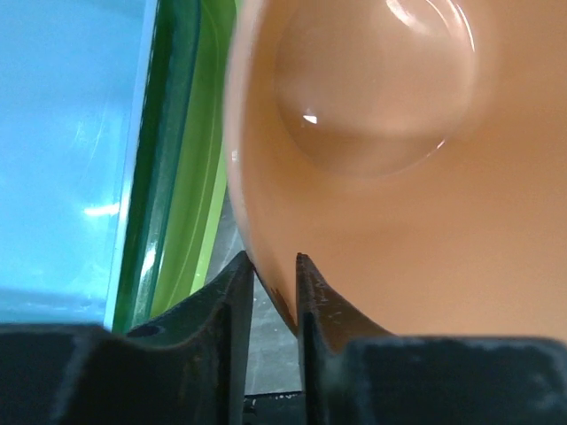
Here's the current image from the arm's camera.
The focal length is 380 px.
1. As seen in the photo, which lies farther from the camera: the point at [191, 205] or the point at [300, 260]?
Between the point at [191, 205] and the point at [300, 260], the more distant from the lens is the point at [191, 205].
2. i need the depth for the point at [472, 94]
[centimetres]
Relative to the camera, the point at [472, 94] sits at a depth of 22.1 centimetres.
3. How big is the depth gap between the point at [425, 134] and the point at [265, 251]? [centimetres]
From the viewpoint, the point at [425, 134] is farther than the point at [265, 251] by approximately 10.0 centimetres.
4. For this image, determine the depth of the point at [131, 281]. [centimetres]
From the viewpoint of this photo, the point at [131, 281] is 25.9 centimetres away.
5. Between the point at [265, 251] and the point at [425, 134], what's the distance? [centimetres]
From the point at [265, 251] to the point at [425, 134] it is 15.0 centimetres.
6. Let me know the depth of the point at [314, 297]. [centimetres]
From the look of it, the point at [314, 297] is 9.7 centimetres from the camera.
